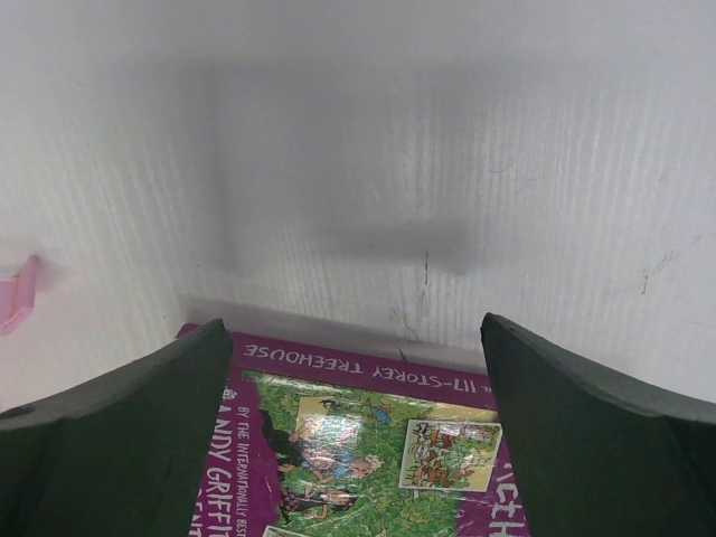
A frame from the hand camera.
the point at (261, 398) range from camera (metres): 0.167
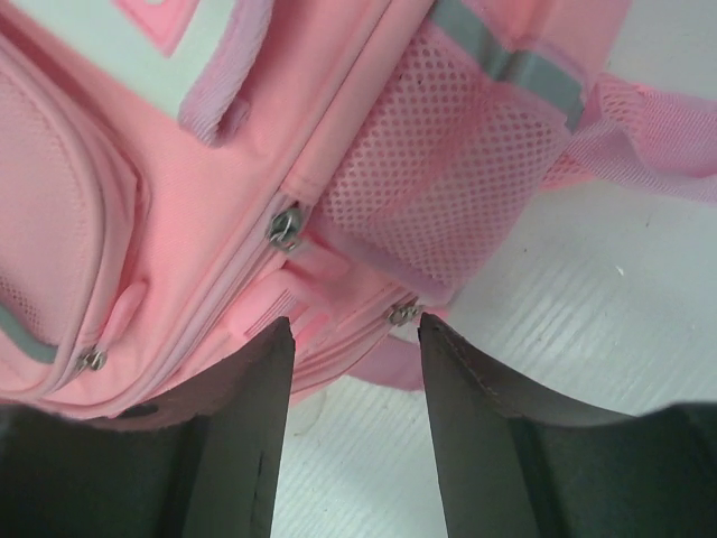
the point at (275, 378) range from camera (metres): 0.115
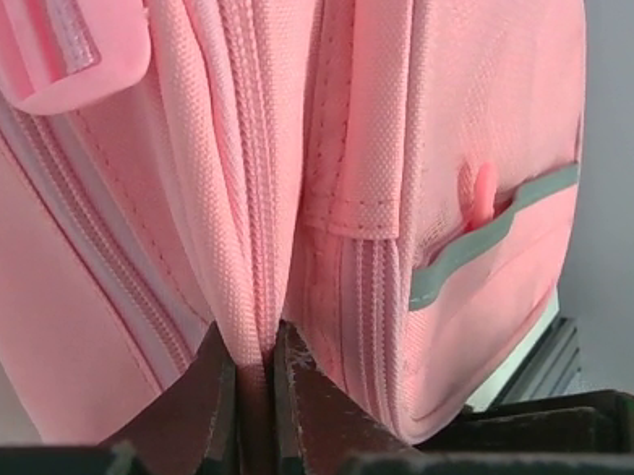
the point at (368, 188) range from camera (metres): 0.141
